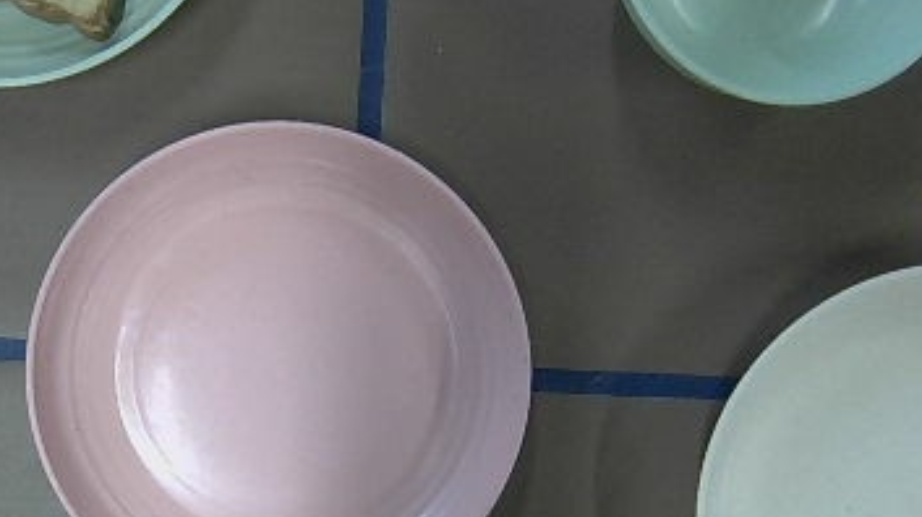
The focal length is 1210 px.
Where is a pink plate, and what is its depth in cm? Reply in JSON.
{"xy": [280, 364], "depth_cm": 49.9}
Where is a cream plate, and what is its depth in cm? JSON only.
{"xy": [907, 515], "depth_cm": 50.3}
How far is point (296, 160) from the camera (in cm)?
48.1
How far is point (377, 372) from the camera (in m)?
0.499
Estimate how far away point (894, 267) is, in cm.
49.9
